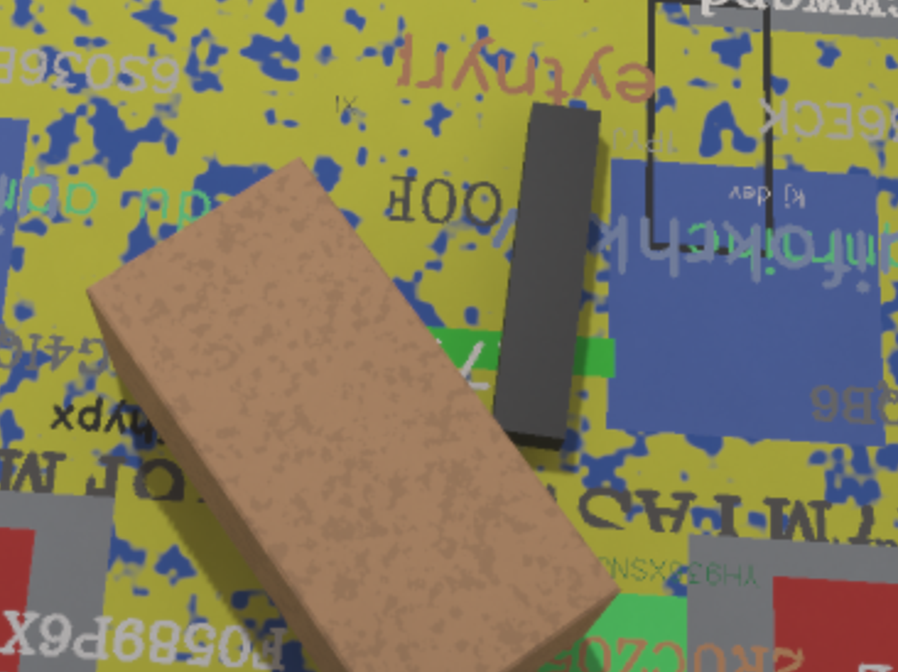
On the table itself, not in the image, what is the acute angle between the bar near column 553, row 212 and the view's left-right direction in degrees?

83

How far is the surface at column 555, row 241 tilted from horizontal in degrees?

0

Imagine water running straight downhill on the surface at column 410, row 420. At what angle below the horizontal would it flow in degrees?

0

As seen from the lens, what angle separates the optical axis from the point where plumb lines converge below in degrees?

19

